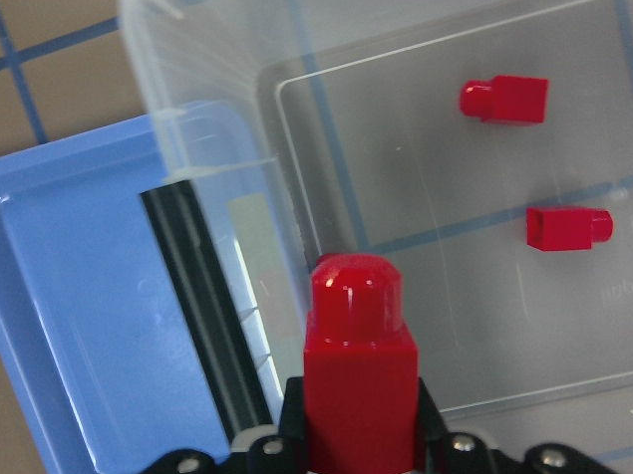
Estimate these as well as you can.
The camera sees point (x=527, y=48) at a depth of 0.34 m.
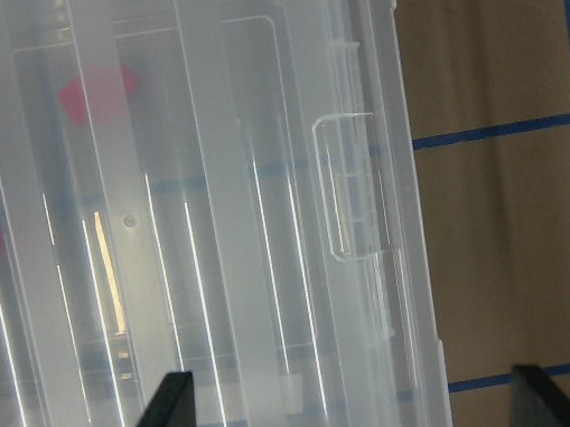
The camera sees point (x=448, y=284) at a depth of 0.49 m.
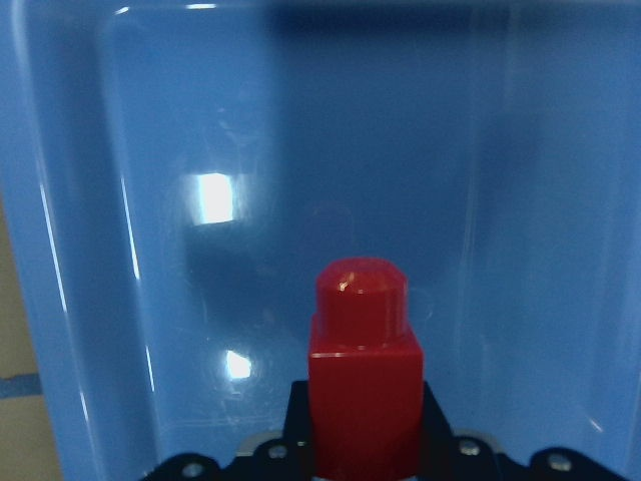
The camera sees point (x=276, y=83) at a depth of 0.16 m.
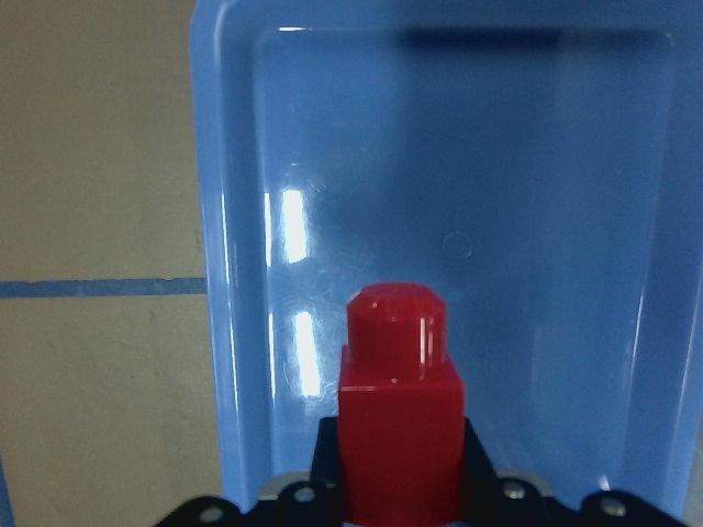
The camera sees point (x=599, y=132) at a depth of 0.26 m.
